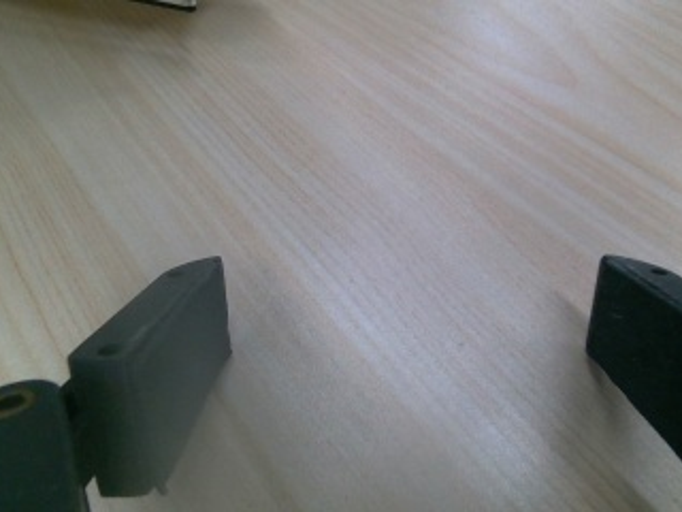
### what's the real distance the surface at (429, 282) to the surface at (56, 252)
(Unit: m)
About 0.094 metres.

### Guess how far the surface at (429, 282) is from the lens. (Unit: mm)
About 111 millimetres.

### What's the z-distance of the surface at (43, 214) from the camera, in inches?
About 5.0 inches.

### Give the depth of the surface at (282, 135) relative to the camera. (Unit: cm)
About 13.5 centimetres.

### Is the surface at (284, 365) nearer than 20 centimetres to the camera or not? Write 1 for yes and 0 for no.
1

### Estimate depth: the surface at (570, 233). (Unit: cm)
About 11.5 centimetres.

